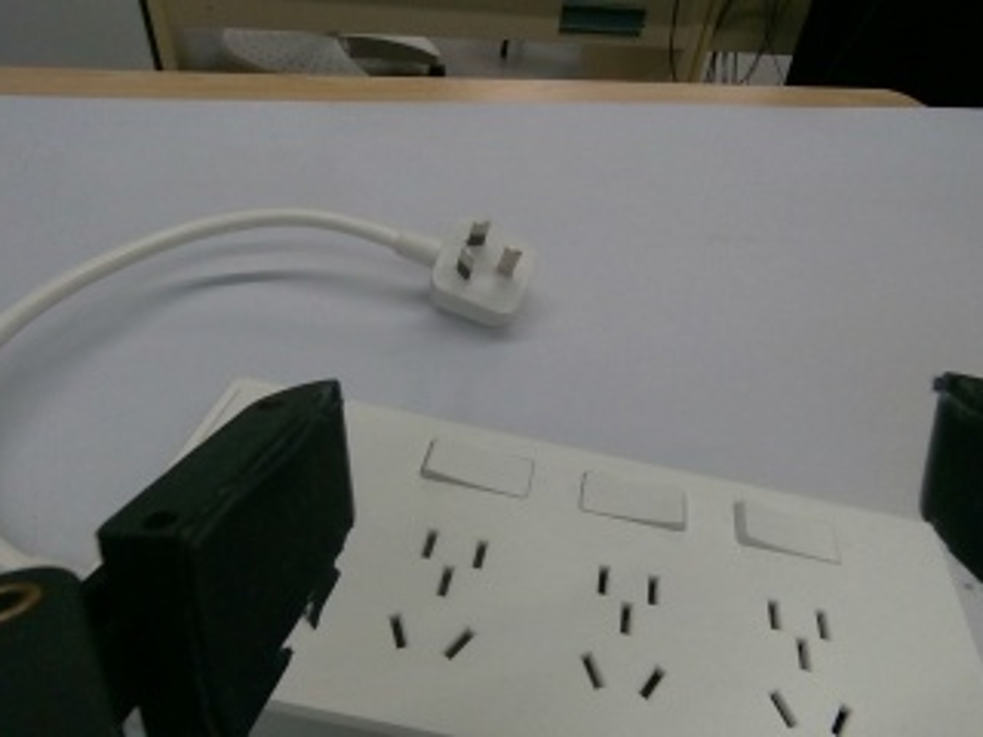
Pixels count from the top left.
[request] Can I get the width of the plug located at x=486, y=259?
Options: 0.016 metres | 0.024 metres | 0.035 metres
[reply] 0.035 metres
